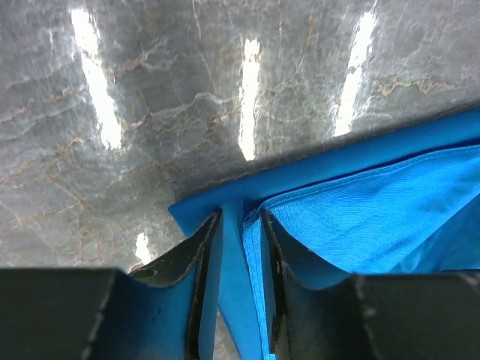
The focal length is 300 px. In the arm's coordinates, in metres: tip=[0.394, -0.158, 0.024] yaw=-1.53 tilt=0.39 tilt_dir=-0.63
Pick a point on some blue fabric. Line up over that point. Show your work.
Blue fabric: at (388, 202)
Where the gripper would land: (239, 213)
Gap right in the picture ≈ 0.096 m
Gap up in the picture ≈ -0.013 m (as if seen from straight overhead; perspective puts the point's pixel above the landing spot)
Picture right, in the arm's axes = (cos(yaw), sin(yaw)) = (cos(-1.53), sin(-1.53)) = (0.041, -0.999)
Picture up, in the arm's axes = (-sin(yaw), cos(yaw)) = (0.999, 0.041)
Move = gap right × picture right + gap up × picture up = 0.096 × (0.041, -0.999) + (-0.013) × (0.999, 0.041) = (-0.009, -0.096) m
New position = tip + move = (0.394, -0.158) + (-0.009, -0.096) = (0.385, -0.254) m
Length of the move = √((-0.009)² + (-0.096)²) = 0.096 m
Lined up before the move (within 0.02 m)? 0.096 ≥ 0.02, so no
